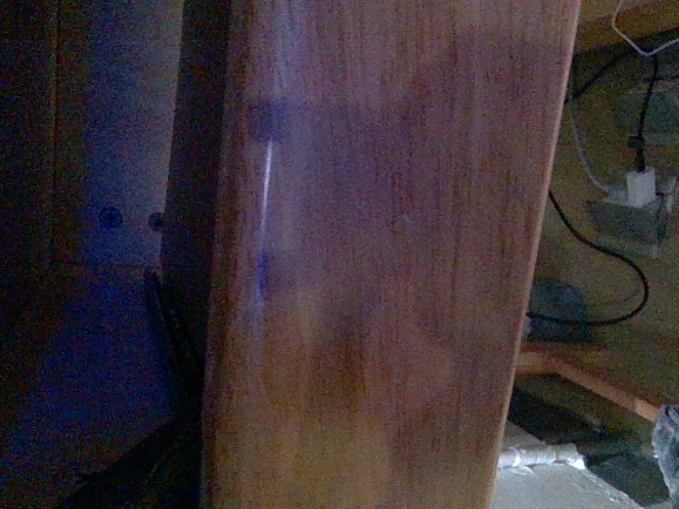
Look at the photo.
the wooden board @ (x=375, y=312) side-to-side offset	1.0 cm left
